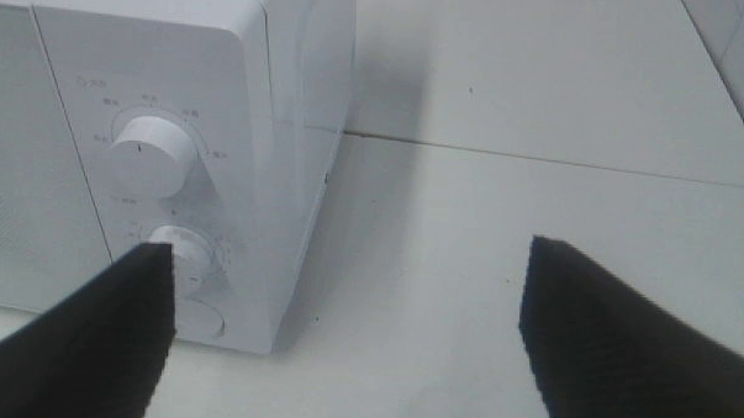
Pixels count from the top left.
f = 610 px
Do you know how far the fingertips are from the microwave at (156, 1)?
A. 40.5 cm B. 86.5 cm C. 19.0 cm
C
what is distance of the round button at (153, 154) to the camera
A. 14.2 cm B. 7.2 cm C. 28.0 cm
C
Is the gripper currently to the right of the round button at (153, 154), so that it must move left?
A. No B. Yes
B
